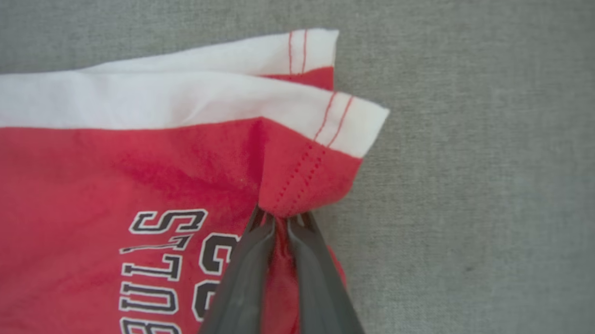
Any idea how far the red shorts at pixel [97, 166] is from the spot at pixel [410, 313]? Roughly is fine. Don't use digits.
fifteen centimetres
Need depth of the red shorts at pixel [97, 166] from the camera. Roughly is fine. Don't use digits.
ten centimetres
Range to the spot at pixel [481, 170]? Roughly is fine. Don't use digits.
ten centimetres
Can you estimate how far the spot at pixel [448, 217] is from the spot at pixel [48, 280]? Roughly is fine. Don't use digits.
eighteen centimetres
